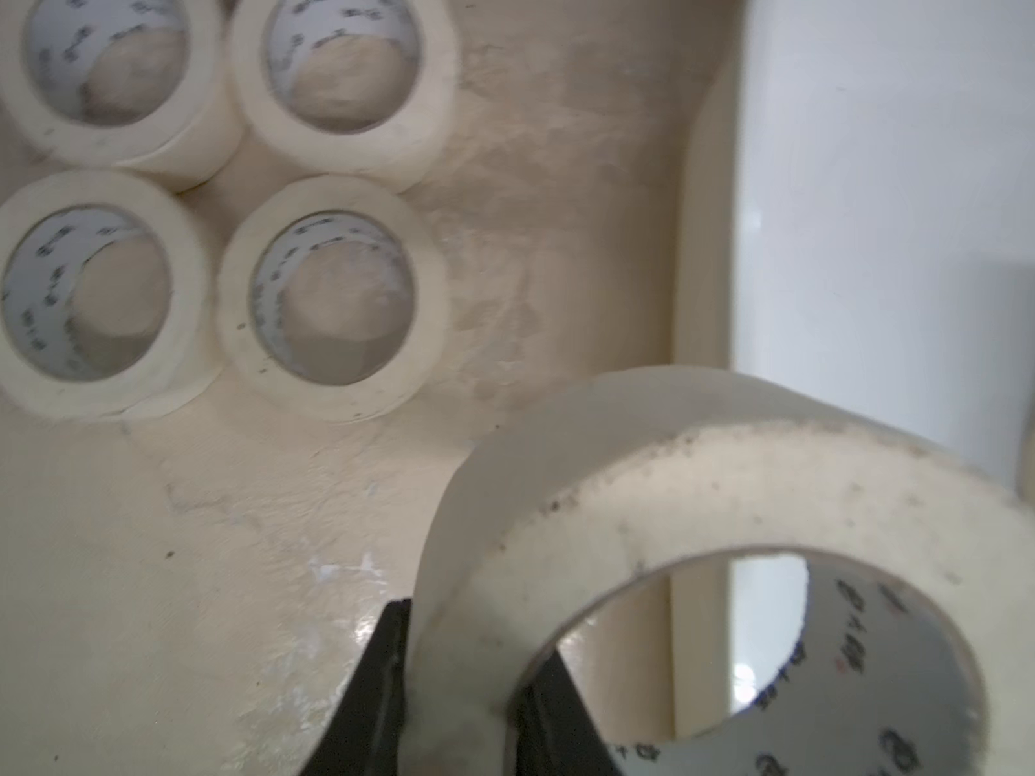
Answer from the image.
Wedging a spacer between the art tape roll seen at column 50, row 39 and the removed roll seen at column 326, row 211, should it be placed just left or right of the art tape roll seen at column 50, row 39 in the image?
right
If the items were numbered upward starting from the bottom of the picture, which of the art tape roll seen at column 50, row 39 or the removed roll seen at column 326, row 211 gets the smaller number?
the removed roll
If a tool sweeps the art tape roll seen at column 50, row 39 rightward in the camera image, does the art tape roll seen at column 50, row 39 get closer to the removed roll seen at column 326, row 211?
yes
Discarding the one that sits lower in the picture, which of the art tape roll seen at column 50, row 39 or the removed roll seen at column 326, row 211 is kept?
the art tape roll
